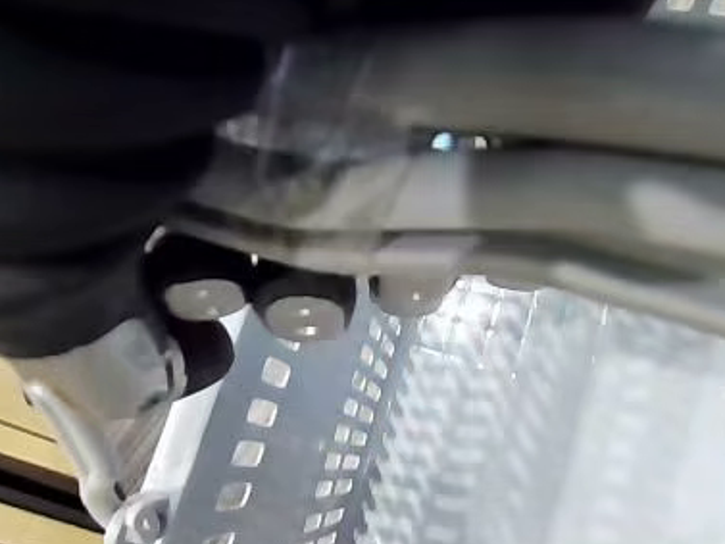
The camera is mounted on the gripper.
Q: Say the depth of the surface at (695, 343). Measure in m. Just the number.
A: 0.303
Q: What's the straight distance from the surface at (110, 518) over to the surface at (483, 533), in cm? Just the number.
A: 21.9
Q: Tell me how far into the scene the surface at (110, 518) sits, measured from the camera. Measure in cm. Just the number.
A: 13.5
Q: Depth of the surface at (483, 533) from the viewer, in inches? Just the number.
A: 11.7
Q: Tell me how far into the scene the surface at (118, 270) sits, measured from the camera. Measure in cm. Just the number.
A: 7.1
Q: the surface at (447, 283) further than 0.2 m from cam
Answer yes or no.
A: No.
